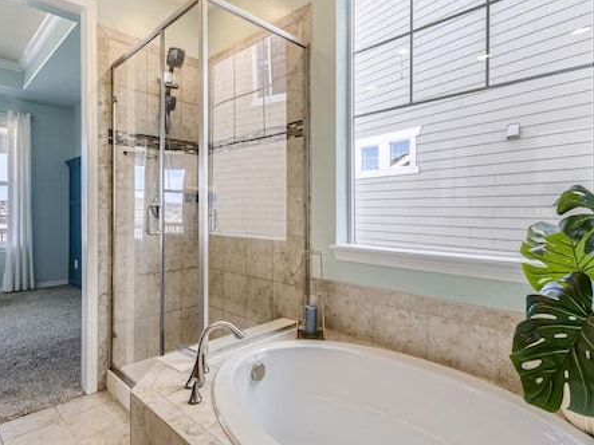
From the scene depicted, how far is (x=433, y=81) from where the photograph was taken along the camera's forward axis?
178 cm

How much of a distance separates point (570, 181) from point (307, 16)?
1.59 meters

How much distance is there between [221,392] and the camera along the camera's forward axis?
1.33 meters

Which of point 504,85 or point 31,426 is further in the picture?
point 31,426

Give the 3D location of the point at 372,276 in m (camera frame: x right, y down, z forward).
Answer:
(0.37, 0.27, 1.90)

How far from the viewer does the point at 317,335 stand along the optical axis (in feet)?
6.46

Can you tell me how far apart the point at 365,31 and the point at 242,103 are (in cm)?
81

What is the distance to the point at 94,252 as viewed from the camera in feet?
7.47

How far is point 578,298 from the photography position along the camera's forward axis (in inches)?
34.6

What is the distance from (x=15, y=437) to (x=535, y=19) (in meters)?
3.09

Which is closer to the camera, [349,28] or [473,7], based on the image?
[473,7]

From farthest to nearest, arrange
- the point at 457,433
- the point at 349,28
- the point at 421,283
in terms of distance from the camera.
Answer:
the point at 349,28 → the point at 421,283 → the point at 457,433

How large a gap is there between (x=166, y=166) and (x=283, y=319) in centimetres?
116

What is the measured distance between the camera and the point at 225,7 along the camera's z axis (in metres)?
1.92

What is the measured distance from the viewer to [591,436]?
1.18 m

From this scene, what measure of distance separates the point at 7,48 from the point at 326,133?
165 inches

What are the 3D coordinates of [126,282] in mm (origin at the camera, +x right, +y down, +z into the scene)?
(-1133, 391, 2389)

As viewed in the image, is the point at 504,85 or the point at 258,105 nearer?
the point at 504,85

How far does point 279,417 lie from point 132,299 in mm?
1280

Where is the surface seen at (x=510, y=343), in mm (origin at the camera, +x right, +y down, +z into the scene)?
(798, 455, 1474)

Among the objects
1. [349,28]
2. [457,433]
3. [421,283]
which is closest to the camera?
[457,433]

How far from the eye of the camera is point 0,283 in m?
4.71

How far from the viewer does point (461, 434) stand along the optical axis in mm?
1444
